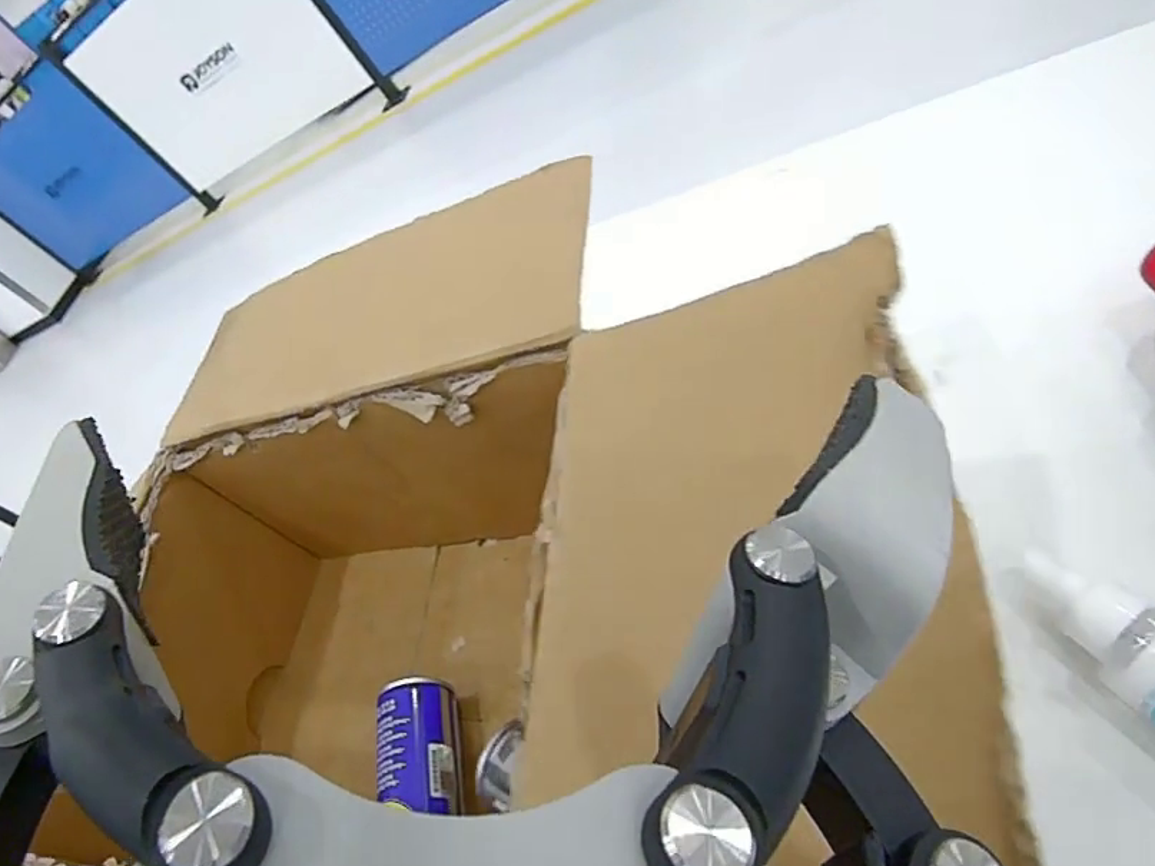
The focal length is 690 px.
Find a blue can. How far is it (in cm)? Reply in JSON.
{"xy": [420, 739], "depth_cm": 35.7}
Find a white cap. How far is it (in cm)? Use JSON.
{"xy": [1085, 606], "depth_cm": 24.5}
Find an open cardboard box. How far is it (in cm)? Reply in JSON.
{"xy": [720, 372], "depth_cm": 24.2}
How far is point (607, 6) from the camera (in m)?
2.642
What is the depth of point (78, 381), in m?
3.457
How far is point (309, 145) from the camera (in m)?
3.715
